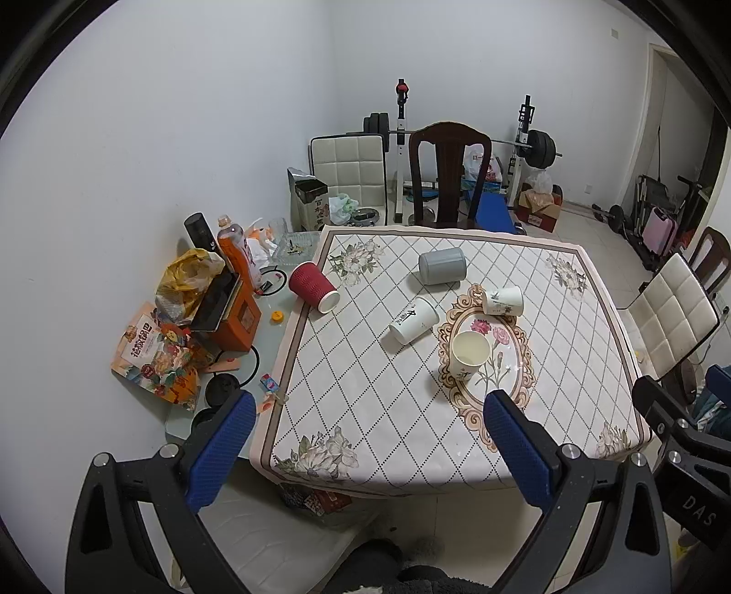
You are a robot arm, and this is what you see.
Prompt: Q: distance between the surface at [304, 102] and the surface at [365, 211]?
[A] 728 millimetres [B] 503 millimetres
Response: A

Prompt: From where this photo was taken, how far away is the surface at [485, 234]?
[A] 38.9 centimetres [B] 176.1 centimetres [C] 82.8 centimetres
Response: C

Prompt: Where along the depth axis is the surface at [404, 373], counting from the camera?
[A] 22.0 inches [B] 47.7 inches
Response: A

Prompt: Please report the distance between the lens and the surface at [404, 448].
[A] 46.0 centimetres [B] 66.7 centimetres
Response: A

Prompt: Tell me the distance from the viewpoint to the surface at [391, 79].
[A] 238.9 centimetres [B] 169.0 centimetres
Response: B

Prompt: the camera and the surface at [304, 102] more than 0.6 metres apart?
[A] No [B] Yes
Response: B

